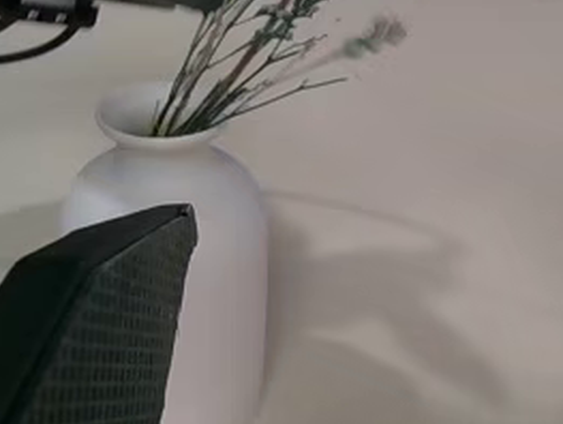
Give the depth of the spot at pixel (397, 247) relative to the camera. Around 48.7cm.
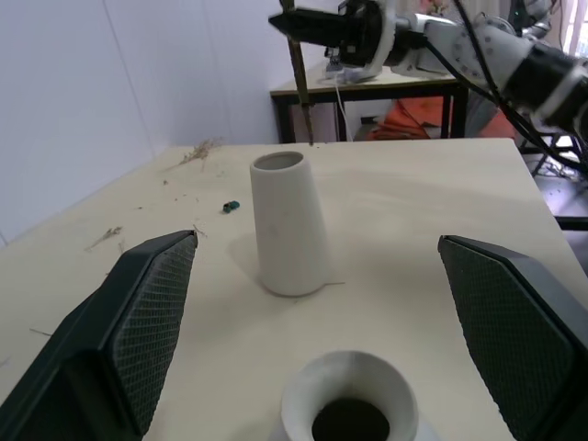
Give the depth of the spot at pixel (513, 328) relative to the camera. Around 7.1cm.
